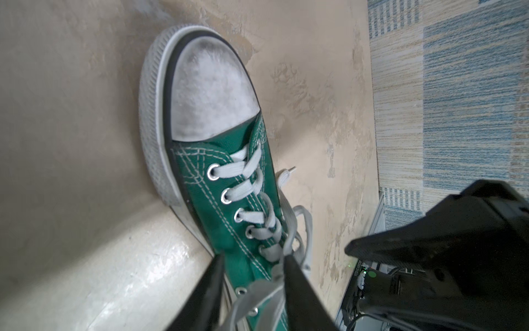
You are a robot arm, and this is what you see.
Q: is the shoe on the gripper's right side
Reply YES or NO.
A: NO
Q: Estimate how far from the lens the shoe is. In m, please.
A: About 0.097 meters
